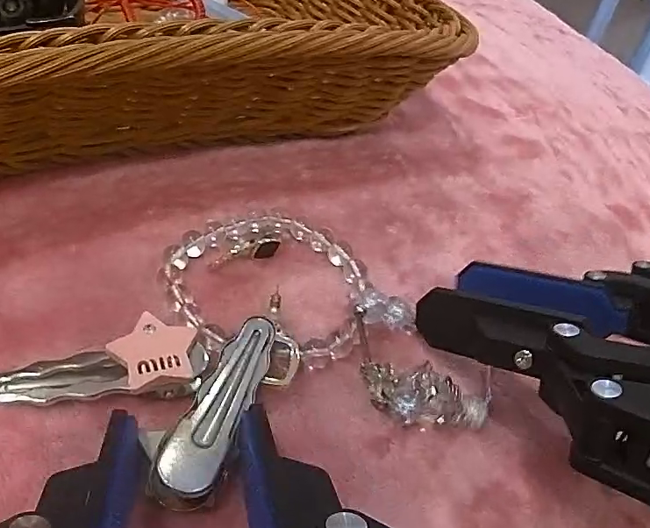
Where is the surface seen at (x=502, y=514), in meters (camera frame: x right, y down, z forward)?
(0.052, 0.066, 0.132)

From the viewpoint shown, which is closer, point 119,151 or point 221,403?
point 221,403

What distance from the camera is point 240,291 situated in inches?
6.18

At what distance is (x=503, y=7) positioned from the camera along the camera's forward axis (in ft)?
1.88

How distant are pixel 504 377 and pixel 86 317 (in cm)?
12.9

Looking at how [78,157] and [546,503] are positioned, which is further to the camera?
[78,157]

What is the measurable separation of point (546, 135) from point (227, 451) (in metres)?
0.28

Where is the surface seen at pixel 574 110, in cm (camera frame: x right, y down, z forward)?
(19.6, -11.5, 37.1)

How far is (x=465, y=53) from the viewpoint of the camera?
7.97 inches

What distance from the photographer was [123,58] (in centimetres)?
12.8

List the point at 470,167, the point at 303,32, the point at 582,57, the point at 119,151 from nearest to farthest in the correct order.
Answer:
the point at 303,32
the point at 119,151
the point at 470,167
the point at 582,57

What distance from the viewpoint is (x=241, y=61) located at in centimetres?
15.0

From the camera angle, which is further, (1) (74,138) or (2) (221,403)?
(1) (74,138)

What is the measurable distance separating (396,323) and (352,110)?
3.78 inches

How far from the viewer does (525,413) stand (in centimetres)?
15.9

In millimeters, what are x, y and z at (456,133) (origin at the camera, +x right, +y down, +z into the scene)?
(71, -67, 272)

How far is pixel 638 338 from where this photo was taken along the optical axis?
0.491ft

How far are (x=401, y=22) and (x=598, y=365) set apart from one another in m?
0.19

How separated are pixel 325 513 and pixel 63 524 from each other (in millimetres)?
43

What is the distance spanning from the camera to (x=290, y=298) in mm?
161

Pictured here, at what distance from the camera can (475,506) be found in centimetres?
13.1

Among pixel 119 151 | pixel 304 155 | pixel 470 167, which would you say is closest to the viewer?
pixel 119 151

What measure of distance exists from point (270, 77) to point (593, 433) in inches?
5.79
